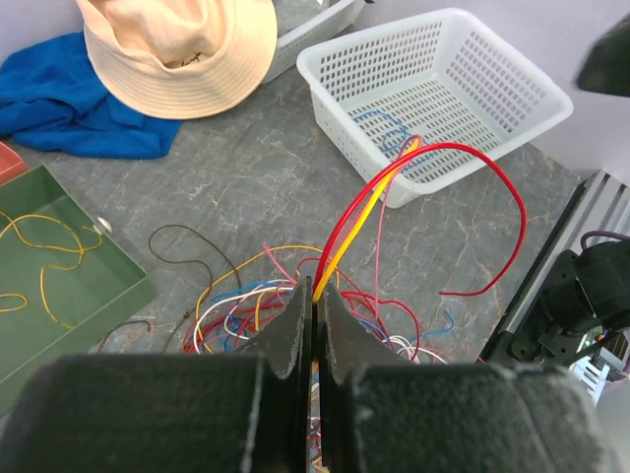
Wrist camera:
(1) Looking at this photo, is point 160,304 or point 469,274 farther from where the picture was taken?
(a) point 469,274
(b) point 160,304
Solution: a
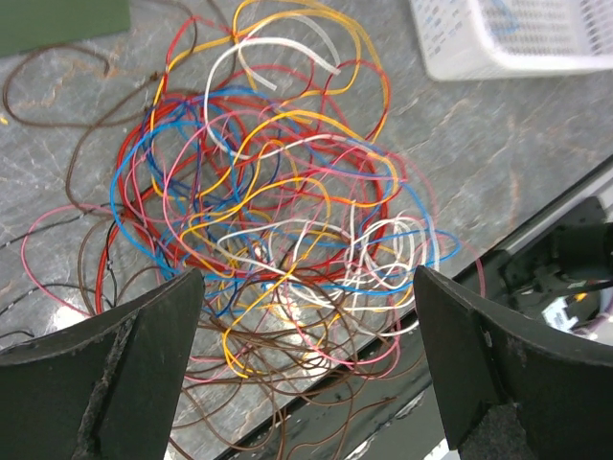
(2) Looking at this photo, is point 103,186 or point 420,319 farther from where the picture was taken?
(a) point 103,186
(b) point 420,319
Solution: a
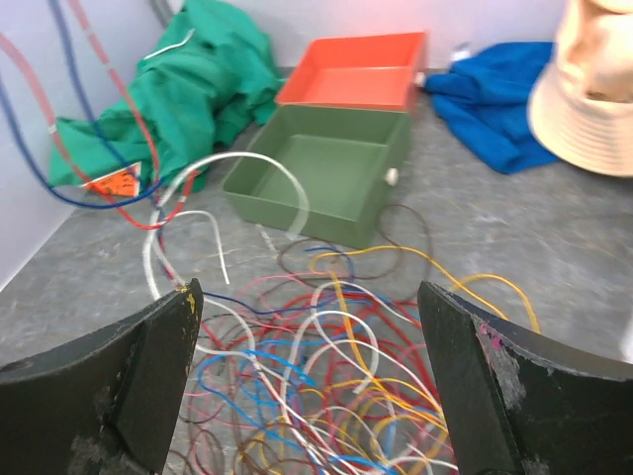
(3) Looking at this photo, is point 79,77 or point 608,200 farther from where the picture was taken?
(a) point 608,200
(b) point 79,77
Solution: b
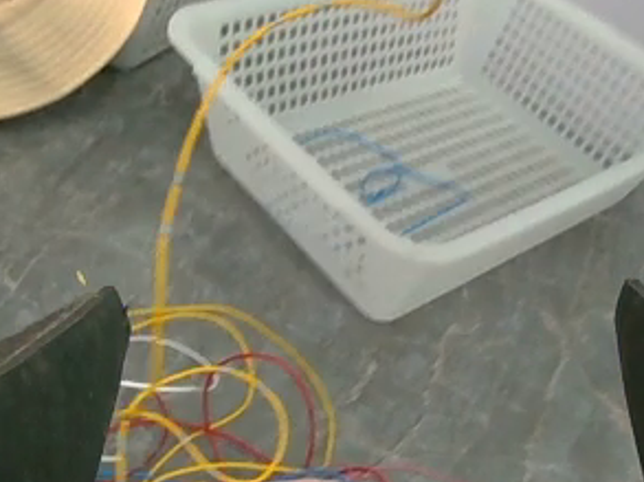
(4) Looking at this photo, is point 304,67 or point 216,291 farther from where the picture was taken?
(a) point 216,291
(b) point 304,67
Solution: b
